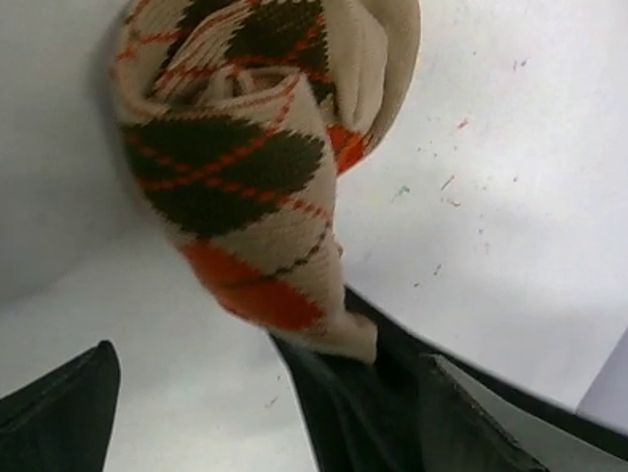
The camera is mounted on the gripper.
Input: how far apart the spot at pixel <99, 230> and the spot at pixel <13, 104>
I need it in cm. Digits only.
Output: 4.3
Input: From this vantage point, how far off is the spot at pixel <13, 104>? I need it in cm. Digits only.
Output: 14.3
Input: am i right that the spot at pixel <560, 93> is further from camera than the spot at pixel <70, 416>
Output: yes
Input: Checking: how far is the spot at pixel <555, 200> from the spot at pixel <225, 267>? I need it in cm. Digits only.
Output: 28.3
Input: How far does the camera sit from the spot at pixel <225, 267>? I need it in cm. Digits only.
Output: 14.7
Input: The spot at pixel <120, 16> — depth? I need it in cm. Digits only.
Output: 15.2
